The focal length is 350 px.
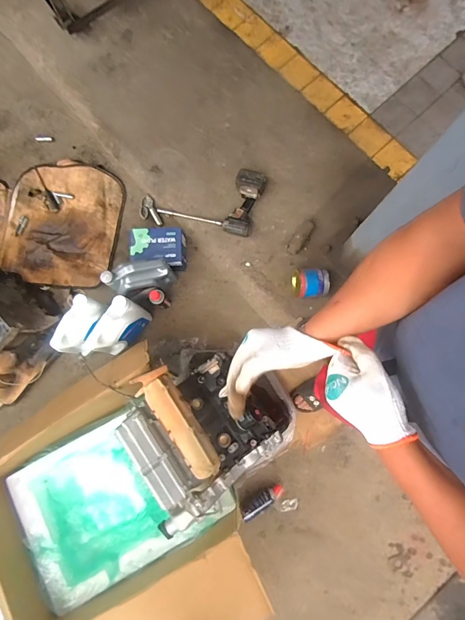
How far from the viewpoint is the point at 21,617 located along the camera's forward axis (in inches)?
39.44

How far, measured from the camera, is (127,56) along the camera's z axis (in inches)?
64.92

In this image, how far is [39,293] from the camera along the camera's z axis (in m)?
1.477

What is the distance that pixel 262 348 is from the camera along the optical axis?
19.27 inches

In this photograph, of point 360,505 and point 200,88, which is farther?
point 200,88

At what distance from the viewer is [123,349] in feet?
4.623

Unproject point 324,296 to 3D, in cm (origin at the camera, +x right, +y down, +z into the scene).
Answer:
(37.5, -5.6, 140.7)

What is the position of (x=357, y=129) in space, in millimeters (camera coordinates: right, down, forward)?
(570, -826, 1579)

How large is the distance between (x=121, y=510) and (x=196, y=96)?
5.854 feet

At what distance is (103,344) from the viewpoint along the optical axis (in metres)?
1.241

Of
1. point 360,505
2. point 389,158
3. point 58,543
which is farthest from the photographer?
point 389,158

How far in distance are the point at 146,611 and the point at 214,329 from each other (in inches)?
36.70

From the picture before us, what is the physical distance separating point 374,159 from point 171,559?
177.4cm

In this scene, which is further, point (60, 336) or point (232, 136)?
point (232, 136)

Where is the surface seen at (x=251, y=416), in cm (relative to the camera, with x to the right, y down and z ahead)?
(6.1, 34.8, 113.1)

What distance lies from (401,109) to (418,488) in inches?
67.82

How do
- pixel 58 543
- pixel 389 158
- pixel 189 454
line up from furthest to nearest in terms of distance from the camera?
pixel 389 158 > pixel 58 543 > pixel 189 454

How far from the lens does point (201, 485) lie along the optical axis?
3.336 ft

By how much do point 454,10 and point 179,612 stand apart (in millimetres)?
2696

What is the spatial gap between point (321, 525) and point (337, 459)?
260 millimetres

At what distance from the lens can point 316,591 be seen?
4.382 ft

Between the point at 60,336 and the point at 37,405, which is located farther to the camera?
the point at 37,405

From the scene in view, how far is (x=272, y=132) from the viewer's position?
1563 mm
